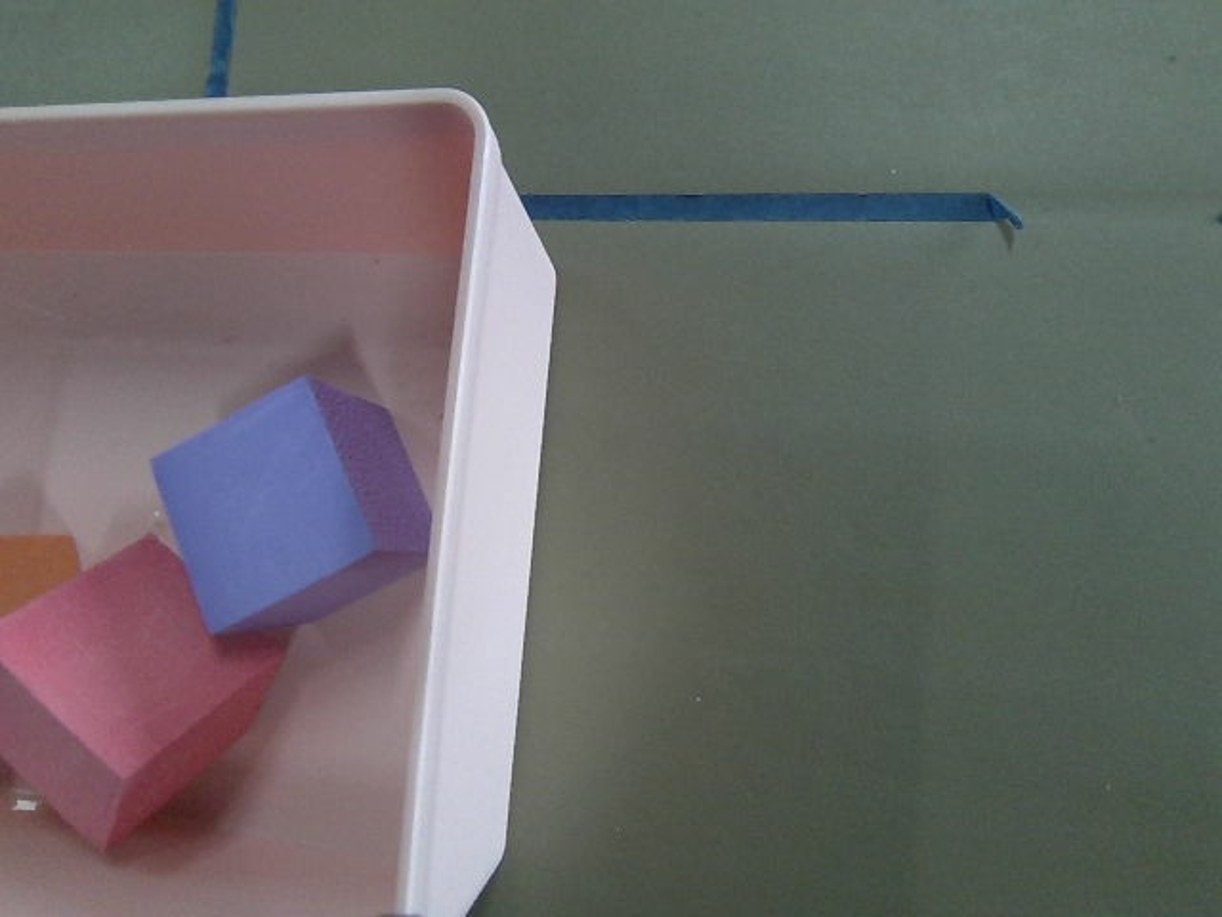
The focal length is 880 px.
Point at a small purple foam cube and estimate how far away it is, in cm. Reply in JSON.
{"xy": [294, 497], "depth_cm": 27.4}
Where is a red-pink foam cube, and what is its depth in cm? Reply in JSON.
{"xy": [125, 698], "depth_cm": 26.8}
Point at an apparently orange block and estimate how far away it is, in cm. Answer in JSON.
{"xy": [35, 562], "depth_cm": 34.3}
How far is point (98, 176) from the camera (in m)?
0.300
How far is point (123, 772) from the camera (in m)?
0.255
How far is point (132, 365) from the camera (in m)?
0.363
